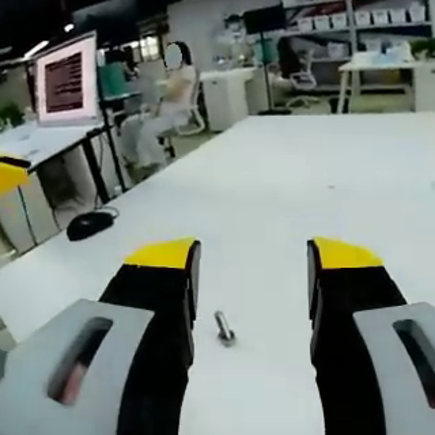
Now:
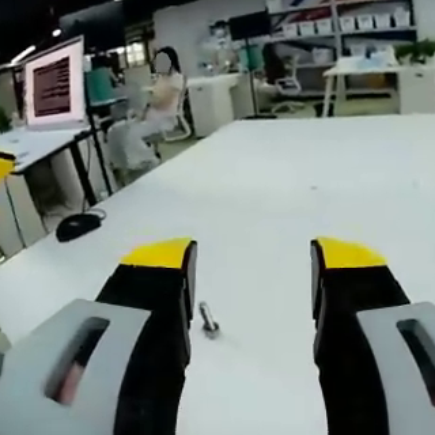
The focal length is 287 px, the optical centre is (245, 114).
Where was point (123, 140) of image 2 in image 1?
[136, 134]
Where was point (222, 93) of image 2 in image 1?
[237, 86]
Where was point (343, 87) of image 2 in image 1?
[358, 83]
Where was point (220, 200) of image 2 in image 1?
[237, 200]
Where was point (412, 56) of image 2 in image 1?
[428, 52]
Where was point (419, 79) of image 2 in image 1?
[434, 75]
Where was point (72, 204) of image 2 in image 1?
[84, 200]
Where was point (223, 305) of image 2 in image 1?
[239, 311]
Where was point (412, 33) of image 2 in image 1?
[427, 28]
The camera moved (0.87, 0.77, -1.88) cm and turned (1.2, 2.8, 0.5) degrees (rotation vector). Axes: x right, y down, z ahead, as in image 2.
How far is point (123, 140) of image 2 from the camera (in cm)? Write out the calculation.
In image 1: (136, 134)
Lens distortion: too large to triangulate
Estimated depth ≈ 228.9 cm
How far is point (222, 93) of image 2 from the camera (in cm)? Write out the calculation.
In image 1: (237, 86)
Lens distortion: small
Without the rotation = (237, 86) rotated by (-1.2, -2.8, -0.5) degrees = (223, 92)
Parallax in x = 223 - 222 = 1 px, too small to triangulate
Estimated depth ≈ 401.3 cm
